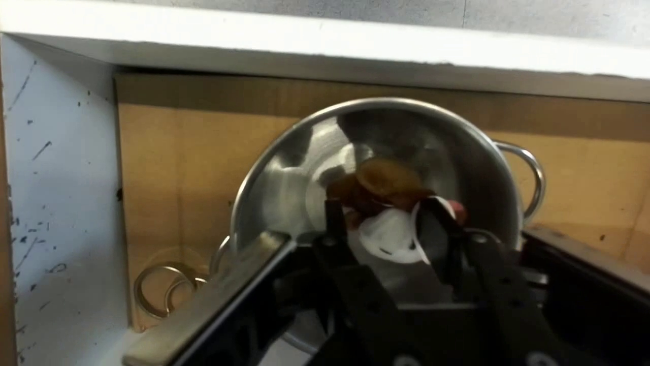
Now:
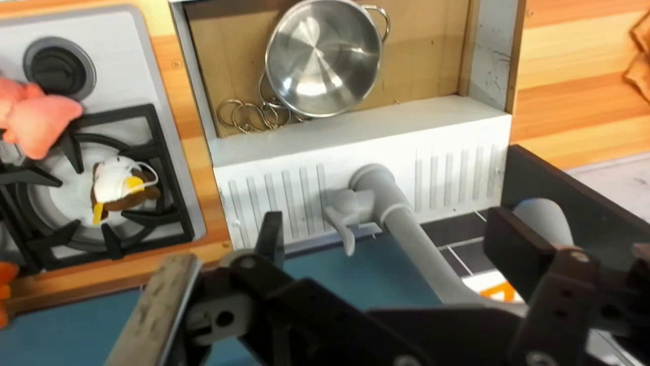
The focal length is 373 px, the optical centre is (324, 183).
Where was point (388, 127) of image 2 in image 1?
out of view
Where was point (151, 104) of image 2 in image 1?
out of view
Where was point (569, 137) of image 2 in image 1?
out of view
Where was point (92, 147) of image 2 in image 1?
out of view
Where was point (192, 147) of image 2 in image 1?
out of view
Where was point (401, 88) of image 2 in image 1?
hidden
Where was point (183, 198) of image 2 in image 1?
out of view
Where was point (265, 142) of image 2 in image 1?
out of view
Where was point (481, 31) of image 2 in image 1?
out of view
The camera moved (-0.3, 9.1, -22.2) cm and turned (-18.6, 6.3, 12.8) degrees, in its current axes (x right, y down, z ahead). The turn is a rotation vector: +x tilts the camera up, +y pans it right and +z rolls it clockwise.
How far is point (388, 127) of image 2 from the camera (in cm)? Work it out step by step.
Same point in image 1: out of view, so can't triangulate
Depth by eye ≈ 40.6 cm
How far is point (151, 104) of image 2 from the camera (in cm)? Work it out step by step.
Same point in image 1: out of view, so can't triangulate
Depth by eye ≈ 30.7 cm
